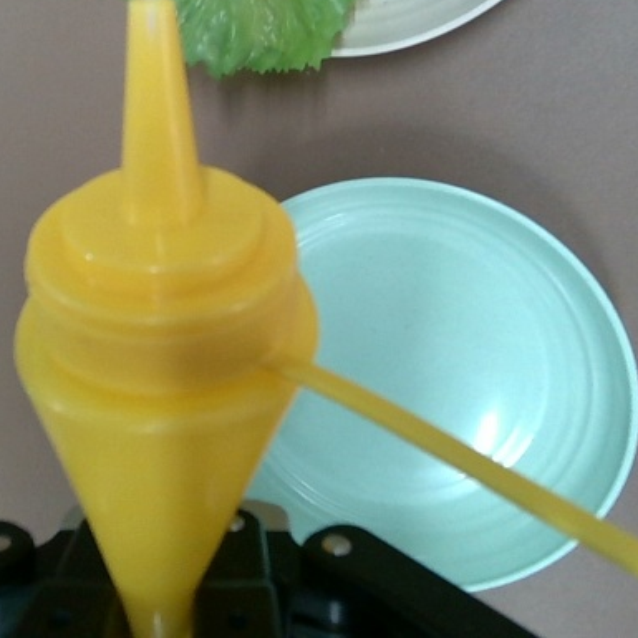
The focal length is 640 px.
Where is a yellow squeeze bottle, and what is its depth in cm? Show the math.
Position in the image: (168, 305)
Opposite edges: (26, 262), (276, 369)
Apparent span = √((276 − 26)² + (369 − 262)²) = 272 px
Actual span ≈ 4.0 cm
Depth = focal length × actual span / apparent span = 640 × 4.0 / 272 = 9.4 cm
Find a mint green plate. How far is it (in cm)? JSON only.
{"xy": [458, 310], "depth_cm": 28.7}
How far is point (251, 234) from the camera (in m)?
0.092
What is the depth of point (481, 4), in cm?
23.8
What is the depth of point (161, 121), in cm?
8.9
